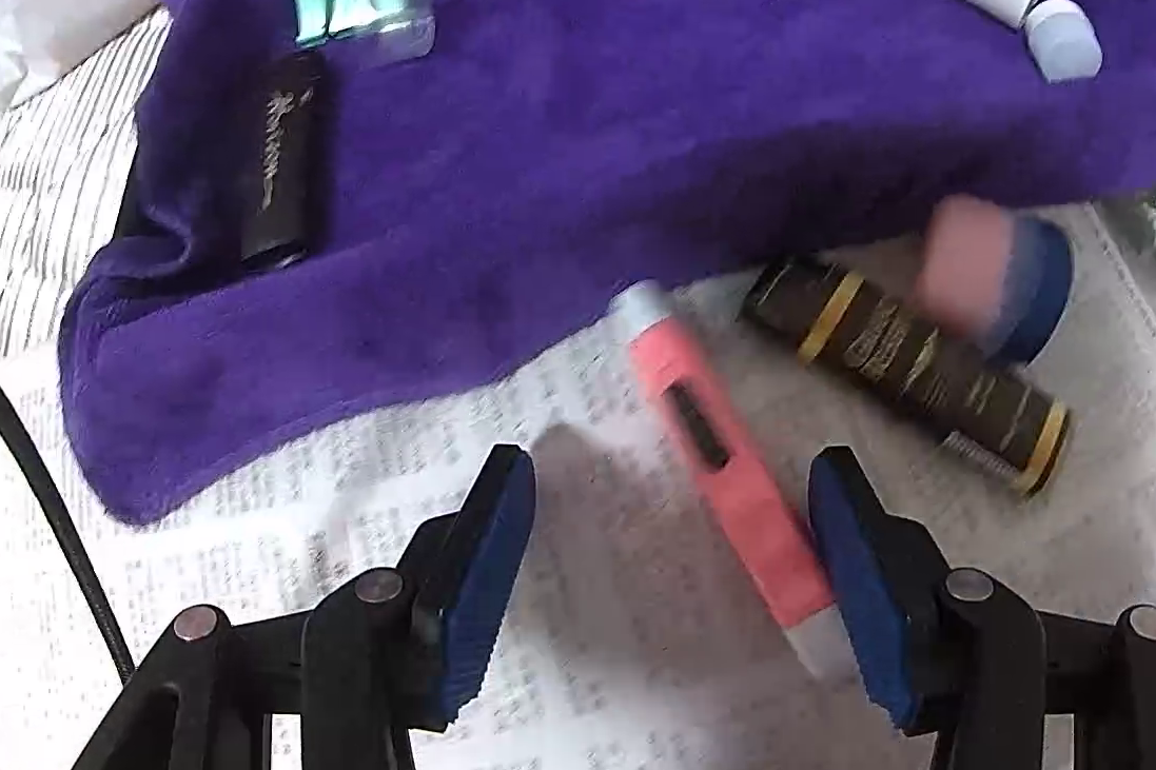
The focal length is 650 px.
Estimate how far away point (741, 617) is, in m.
0.114
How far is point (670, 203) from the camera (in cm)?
12.1
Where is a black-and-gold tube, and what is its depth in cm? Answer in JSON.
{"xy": [912, 374], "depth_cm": 12.7}
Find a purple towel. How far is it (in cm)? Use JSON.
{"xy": [638, 71], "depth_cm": 17.8}
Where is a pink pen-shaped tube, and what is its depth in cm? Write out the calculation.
Position in the image: (732, 469)
Opposite edges: (704, 502), (766, 466)
Span in the image = √((766 − 704)² + (502 − 466)²) = 72 px
True span ≈ 1.3 cm
Distance = focal length × true span ÷ span in the image = 650 × 1.3 ÷ 72 = 11.7 cm
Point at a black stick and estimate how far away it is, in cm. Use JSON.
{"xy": [278, 155], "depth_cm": 15.4}
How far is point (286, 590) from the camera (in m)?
0.115
